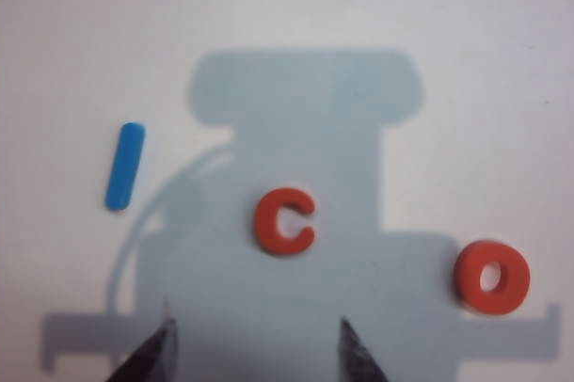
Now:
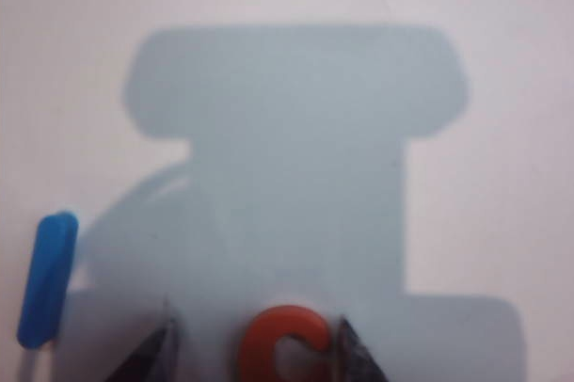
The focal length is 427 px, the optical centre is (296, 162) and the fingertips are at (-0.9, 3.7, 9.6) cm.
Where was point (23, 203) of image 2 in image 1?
[110, 115]
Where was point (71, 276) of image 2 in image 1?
[140, 165]
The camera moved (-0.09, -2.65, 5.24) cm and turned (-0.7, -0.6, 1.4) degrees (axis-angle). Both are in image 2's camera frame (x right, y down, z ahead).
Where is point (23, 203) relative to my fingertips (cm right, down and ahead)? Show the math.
In image 1: (110, 115)
Lens distortion: small
Without the rotation = (110, 115) rotated by (0.7, 0.6, -1.4) degrees = (114, 114)
Parallax in x = 114 - 23 = 91 px
Pixels from centre = 114 - 296 = -182 px
Depth = (focal length * move right - pixels from centre * move ahead) / parallax = (427 * (-0.09) - (-182) * 5.24) / 91 = (-38.43 - (-953.68)) / 91 = 915.25 / 91 = 10.1 cm
Right of the camera = (x - centre x) * depth / focal length = (23 - 296) * 10.1 / 427 = -6.5 cm
Down from the camera = (y - centre y) * depth / focal length = (203 - 162) * 10.1 / 427 = 1.0 cm
From the fingertips = (right, down, depth) - fingertips = (-6.5, 1.0, 10.1) - (-0.9, 3.7, 9.6) = (-5.6, -2.7, 0.5) cm
Would closing now pinch that exact spot? no
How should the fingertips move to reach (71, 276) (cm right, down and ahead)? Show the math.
In image 1: (140, 165)
Lens distortion: small
Without the rotation = (140, 165) rotated by (0.7, 0.6, -1.4) degrees = (145, 164)
Parallax in y = 164 - 276 = -112 px
Pixels from centre = 164 - 162 = 2 px
Depth = (focal length * move down - pixels from centre * move ahead) / parallax = (427 * (-2.65) - 2 * 5.24) / (-112) = (-1131.55 - 10.48) / (-112) = -1142.03 / (-112) = 10.2 cm
Right of the camera = (x - centre x) * depth / focal length = (71 - 296) * 10.2 / 427 = -5.4 cm
Down from the camera = (y - centre y) * depth / focal length = (276 - 162) * 10.2 / 427 = 2.7 cm
From the fingertips = (right, down, depth) - fingertips = (-5.4, 2.7, 10.2) - (-0.9, 3.7, 9.6) = (-4.5, -1.0, 0.6) cm
Would closing now pinch that exact spot? maybe
